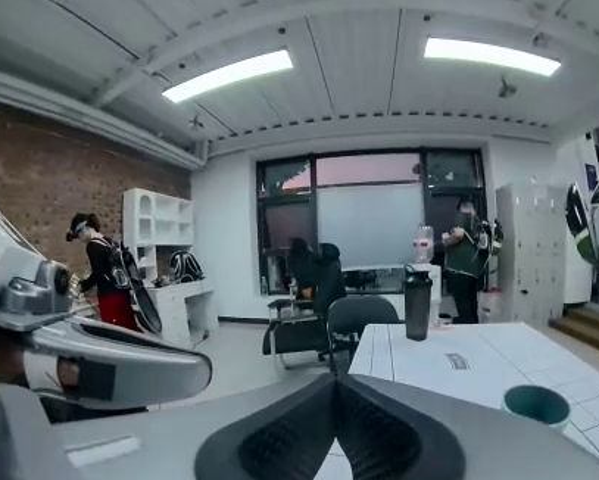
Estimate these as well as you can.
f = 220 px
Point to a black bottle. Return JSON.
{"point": [418, 308]}

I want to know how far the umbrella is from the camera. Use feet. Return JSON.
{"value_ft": null}

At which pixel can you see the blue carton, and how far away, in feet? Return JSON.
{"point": null, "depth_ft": null}

